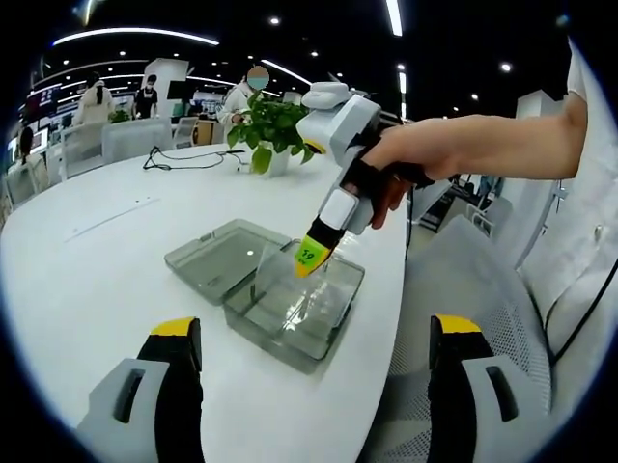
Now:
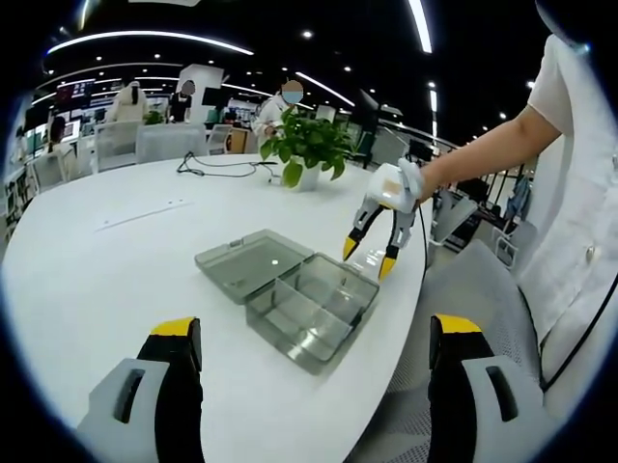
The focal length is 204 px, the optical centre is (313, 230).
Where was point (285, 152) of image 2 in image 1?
[253, 138]
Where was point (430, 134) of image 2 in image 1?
[399, 116]
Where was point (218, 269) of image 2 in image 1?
[191, 268]
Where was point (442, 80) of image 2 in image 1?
[412, 63]
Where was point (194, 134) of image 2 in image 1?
[160, 129]
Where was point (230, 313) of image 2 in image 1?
[209, 316]
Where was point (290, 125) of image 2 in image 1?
[257, 110]
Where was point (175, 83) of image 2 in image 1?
[140, 79]
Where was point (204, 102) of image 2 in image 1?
[169, 96]
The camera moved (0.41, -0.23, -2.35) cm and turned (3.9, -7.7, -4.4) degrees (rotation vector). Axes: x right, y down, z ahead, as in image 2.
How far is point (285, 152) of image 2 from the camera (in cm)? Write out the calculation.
Match in image 1: (253, 138)
Lens distortion: too large to triangulate
Estimated depth ≈ 65.9 cm
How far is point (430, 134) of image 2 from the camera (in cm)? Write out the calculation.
Match in image 1: (399, 116)
Lens distortion: too large to triangulate
Estimated depth ≈ 465.1 cm
